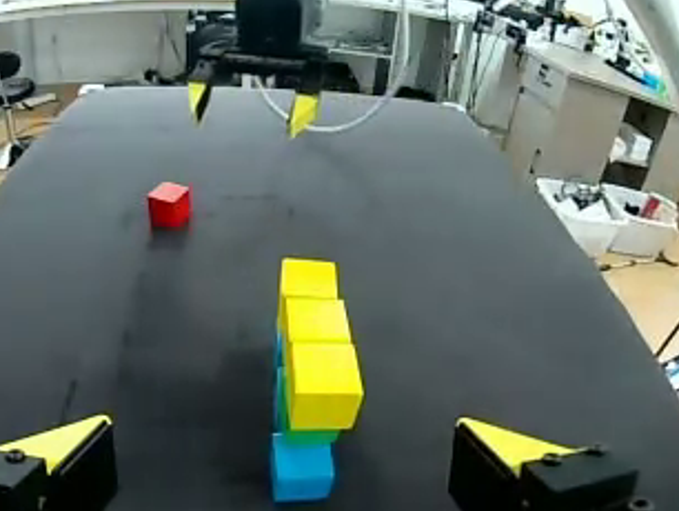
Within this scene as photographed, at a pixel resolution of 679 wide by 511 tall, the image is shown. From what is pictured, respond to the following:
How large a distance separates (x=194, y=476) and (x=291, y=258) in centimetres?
21.9

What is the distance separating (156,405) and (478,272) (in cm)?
31.1

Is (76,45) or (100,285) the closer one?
(100,285)

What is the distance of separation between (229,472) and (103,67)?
11.211 feet

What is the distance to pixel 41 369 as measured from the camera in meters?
0.27

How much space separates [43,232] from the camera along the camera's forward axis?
1.268 ft

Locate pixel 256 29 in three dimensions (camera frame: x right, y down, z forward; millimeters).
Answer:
(-80, -231, 434)

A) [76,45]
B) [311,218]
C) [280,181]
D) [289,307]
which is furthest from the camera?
[76,45]

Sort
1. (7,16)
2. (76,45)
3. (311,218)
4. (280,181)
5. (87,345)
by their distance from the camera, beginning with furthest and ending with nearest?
(76,45), (7,16), (280,181), (311,218), (87,345)

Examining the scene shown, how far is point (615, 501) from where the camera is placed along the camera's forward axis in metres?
0.07

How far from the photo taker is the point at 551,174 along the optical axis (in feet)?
6.59

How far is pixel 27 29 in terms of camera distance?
257.1 centimetres

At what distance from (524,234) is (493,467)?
0.47m

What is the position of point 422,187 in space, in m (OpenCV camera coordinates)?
(0.102, -0.082, 0.559)

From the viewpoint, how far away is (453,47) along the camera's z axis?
2707 mm

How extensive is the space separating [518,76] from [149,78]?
2.38 meters

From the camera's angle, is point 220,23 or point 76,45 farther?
point 76,45

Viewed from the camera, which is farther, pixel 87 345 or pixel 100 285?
pixel 100 285

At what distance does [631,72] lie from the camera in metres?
2.31

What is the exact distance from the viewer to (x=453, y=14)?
2.45 metres

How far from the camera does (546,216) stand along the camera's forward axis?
1.815ft

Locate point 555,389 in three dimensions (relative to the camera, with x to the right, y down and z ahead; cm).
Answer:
(17.3, 10.4, 33.2)

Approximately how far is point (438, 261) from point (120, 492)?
336mm
